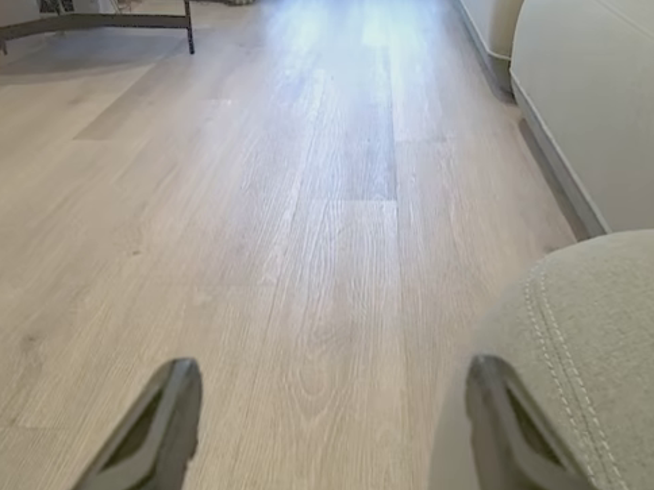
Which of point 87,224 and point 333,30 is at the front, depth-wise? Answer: Point 87,224.
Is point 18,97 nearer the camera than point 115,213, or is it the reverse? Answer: Looks like point 115,213.
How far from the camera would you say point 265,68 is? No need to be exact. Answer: 2.0 m from the camera.
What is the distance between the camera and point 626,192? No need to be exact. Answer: Somewhere near 0.8 m.
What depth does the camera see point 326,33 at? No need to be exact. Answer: The depth is 2.4 m.
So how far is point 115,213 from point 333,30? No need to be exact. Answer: roughly 1.5 m
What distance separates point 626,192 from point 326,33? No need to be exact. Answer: Close to 1.8 m.
